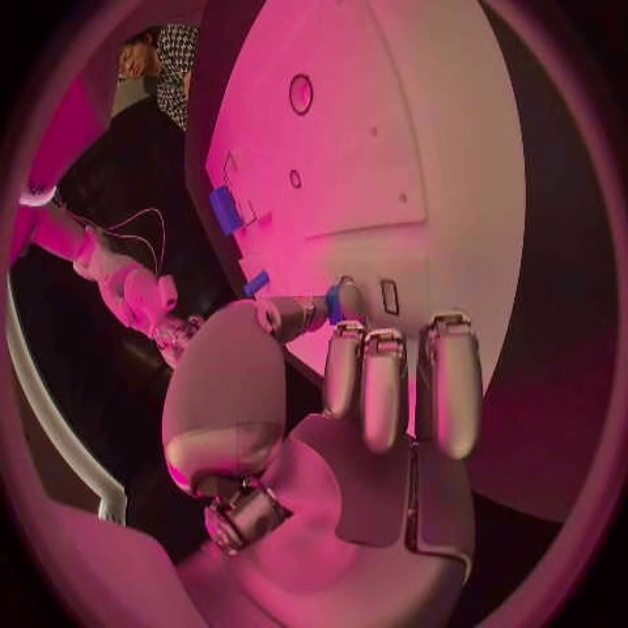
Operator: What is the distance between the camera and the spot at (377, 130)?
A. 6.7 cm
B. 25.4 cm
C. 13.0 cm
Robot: A
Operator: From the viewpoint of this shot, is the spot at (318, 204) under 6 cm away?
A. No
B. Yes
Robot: A
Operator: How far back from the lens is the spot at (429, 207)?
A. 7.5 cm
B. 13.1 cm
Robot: A
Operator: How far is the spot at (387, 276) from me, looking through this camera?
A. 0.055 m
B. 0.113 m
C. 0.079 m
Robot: B
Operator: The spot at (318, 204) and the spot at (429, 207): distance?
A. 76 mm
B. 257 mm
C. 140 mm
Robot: A
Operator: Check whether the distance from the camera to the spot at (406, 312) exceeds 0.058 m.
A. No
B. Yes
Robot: B
